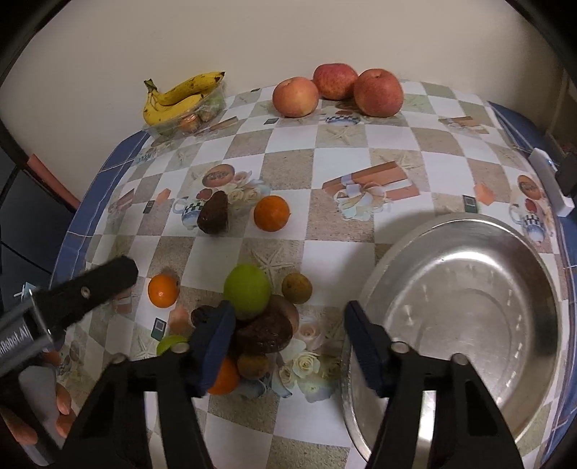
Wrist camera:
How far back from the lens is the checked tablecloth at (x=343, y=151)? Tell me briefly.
Looks like 242 mm.

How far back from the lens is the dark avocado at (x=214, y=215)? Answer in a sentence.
Its depth is about 224 mm.

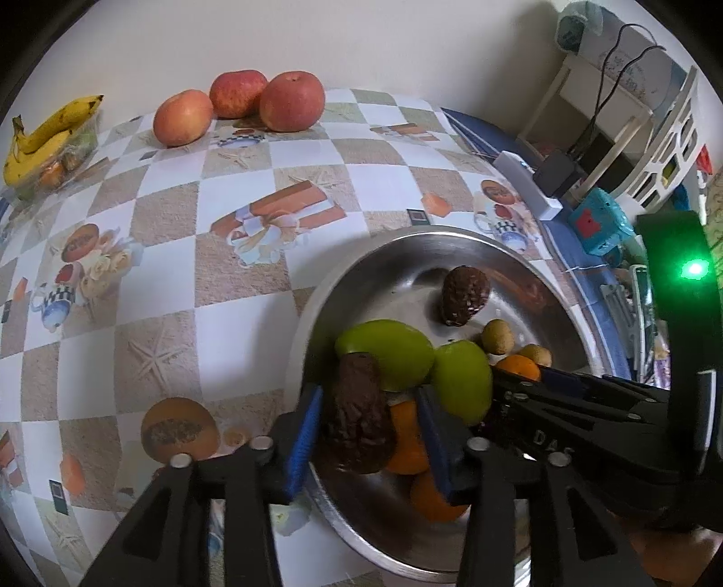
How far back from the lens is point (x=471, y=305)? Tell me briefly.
Looks like 177 mm.

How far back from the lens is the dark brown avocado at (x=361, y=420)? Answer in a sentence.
Its depth is about 107 mm.

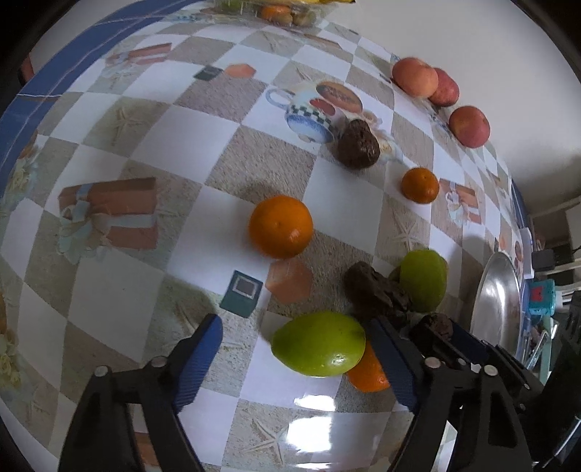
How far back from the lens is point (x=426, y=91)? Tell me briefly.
Looks like 216 mm.

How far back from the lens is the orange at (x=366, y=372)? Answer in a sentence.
Its depth is about 119 mm.

